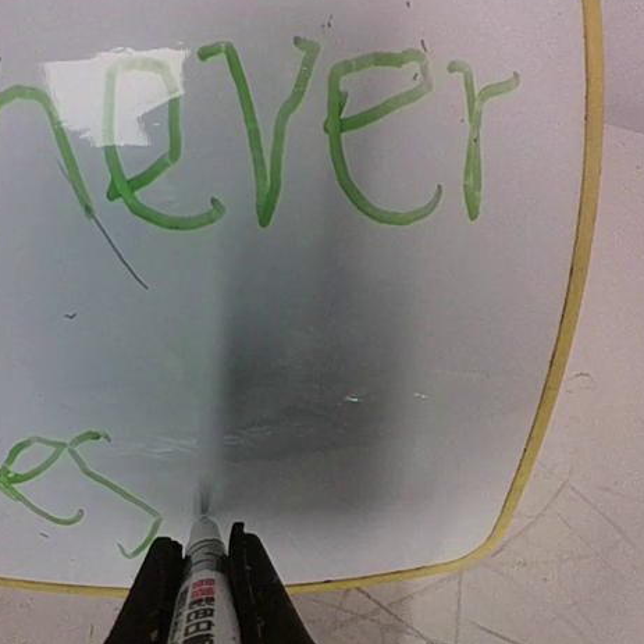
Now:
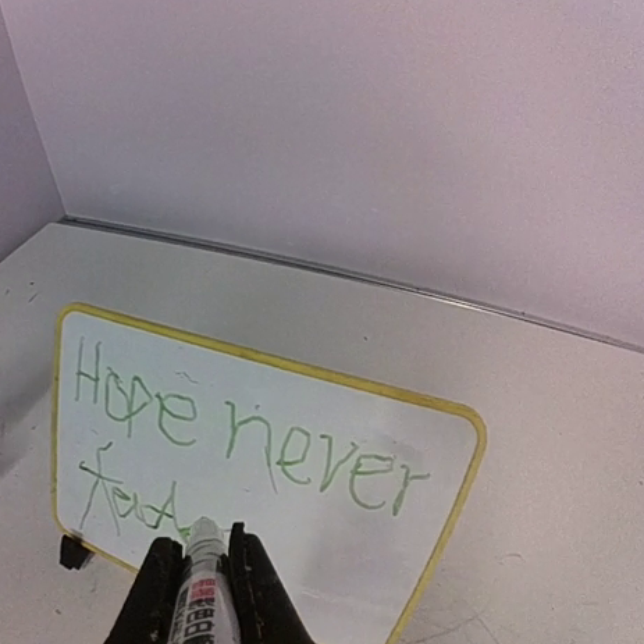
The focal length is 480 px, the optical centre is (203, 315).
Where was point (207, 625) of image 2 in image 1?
on the gripper
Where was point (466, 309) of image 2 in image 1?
hidden
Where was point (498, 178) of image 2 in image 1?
out of view
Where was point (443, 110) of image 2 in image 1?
out of view
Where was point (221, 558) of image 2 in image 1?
on the gripper
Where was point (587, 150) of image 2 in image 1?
out of view
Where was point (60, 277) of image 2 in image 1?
out of view
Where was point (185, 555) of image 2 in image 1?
on the gripper
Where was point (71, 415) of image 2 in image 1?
out of view
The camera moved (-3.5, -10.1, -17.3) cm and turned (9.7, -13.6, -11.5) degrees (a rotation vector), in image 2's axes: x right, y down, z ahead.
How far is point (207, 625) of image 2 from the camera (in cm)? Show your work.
Same point in image 1: it moves with the camera, so can't triangulate
Depth by eye ≈ 6.2 cm
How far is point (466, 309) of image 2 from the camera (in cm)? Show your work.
Same point in image 1: hidden, so can't triangulate
Depth by eye ≈ 55.2 cm
